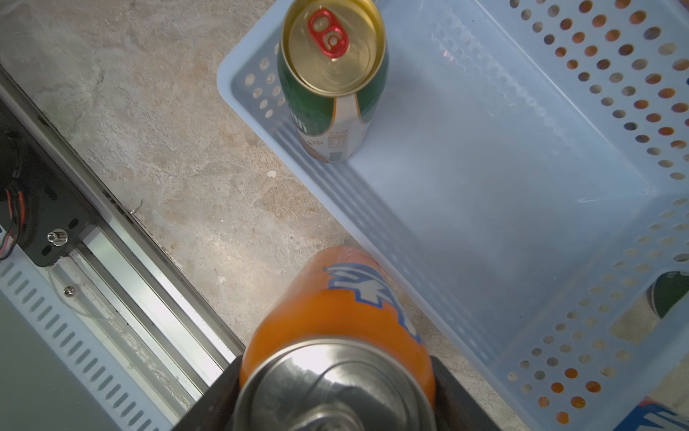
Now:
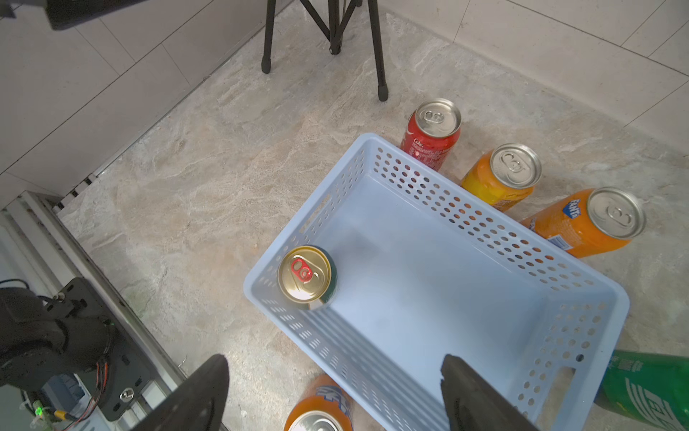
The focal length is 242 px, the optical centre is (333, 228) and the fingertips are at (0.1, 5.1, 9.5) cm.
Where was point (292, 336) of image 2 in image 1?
[297, 171]
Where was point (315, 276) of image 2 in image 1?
[352, 51]
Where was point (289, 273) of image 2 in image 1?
[304, 37]
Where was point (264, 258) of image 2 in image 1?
[253, 36]
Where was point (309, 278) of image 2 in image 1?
[342, 52]
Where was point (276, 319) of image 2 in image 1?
[273, 142]
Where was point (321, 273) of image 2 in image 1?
[362, 46]
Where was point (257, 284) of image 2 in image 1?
[241, 84]
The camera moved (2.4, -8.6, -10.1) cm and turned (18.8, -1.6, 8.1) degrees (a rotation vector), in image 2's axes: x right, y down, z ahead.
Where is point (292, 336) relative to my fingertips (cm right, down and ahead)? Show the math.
Same point in image 1: (297, 171)
Lens distortion: small, but non-square pixels can throw off triangulation
Estimated depth ~ 25.8 cm
Right of the camera ~ -4.4 cm
Down from the camera ~ 10.7 cm
Offset = (right, down, depth) - fingertips = (-4.4, 10.7, 25.8) - (0.1, 5.1, 9.5) = (-4.5, 5.6, 16.3) cm
If I closed now, would that point be between the fingertips? no
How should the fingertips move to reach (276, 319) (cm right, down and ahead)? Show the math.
Same point in image 1: (273, 142)
Lens distortion: small, but non-square pixels can throw off triangulation
Estimated depth ~ 26.6 cm
Right of the camera ~ -6.2 cm
Down from the camera ~ 9.3 cm
Offset = (right, down, depth) - fingertips = (-6.2, 9.3, 26.6) - (0.1, 5.1, 9.5) = (-6.3, 4.2, 17.1) cm
If I closed now, would that point be between the fingertips? no
